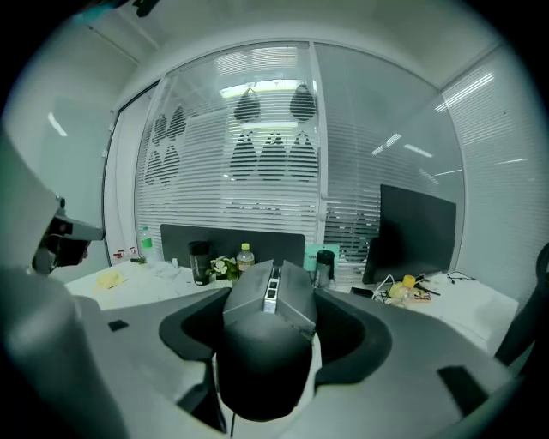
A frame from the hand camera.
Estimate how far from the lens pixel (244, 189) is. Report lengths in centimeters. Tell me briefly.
60.6 cm.
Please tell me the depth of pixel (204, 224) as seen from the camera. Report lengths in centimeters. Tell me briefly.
It's about 63.6 cm away.
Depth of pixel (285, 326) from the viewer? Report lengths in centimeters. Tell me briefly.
That's 7.0 cm.
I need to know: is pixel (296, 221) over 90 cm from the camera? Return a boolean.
False
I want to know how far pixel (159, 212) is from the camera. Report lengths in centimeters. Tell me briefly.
66.7 cm or so.
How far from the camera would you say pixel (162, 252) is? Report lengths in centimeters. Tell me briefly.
I'd estimate 61.9 cm.
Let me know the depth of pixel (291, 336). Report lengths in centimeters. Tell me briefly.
Its depth is about 6.6 cm.
